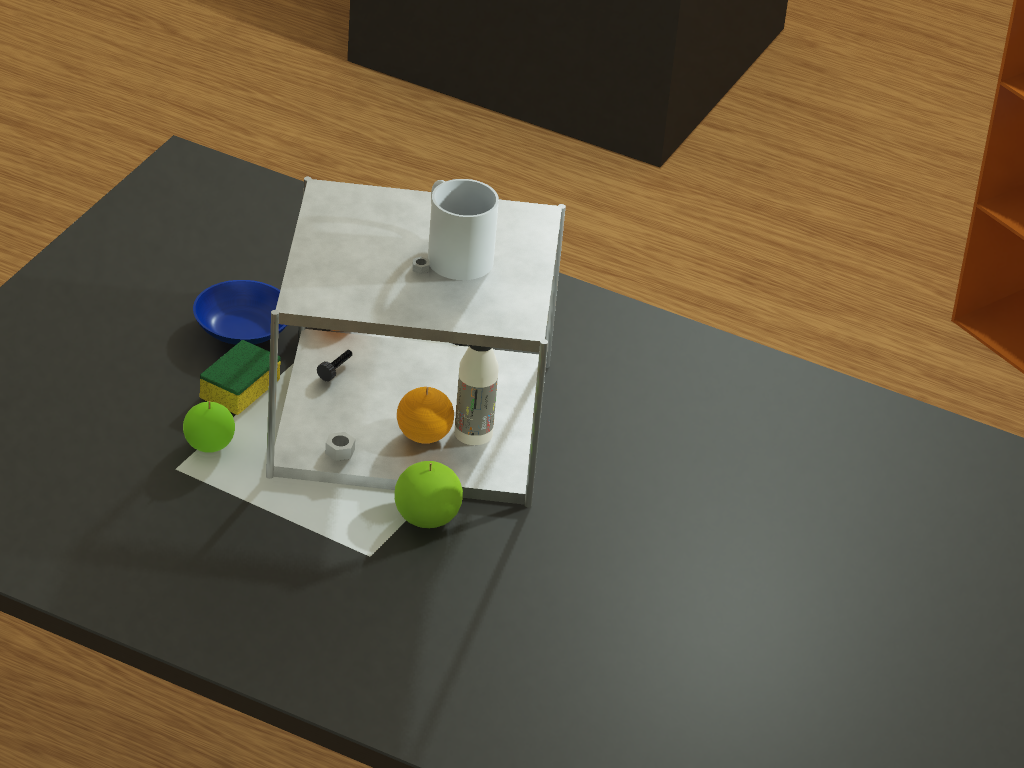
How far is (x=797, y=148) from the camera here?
5847 millimetres

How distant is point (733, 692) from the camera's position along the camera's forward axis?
3.599 metres

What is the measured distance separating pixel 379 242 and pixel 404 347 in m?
0.253

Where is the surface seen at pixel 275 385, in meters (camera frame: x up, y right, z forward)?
(-0.002, -0.278, 3.752)

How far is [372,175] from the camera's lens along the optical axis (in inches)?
223.57

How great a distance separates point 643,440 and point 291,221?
2.051 ft

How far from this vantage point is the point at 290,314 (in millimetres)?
3690

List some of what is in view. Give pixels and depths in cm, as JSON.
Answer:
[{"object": "sponge", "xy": [237, 377], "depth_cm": 392.7}, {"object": "bottle", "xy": [476, 395], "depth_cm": 384.2}]

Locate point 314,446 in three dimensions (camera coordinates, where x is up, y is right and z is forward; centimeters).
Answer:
(-7.6, -23.9, 386.5)

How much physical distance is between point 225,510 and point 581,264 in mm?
1820

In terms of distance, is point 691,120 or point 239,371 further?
point 691,120

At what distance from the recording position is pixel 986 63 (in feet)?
20.110

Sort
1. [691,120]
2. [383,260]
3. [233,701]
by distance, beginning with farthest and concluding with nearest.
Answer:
[691,120], [383,260], [233,701]

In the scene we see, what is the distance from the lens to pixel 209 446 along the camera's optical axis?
3.839 meters

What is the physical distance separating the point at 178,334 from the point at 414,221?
0.386 meters

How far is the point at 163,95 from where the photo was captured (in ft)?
19.141

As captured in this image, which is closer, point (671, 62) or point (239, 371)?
point (239, 371)

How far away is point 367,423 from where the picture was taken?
3908 millimetres
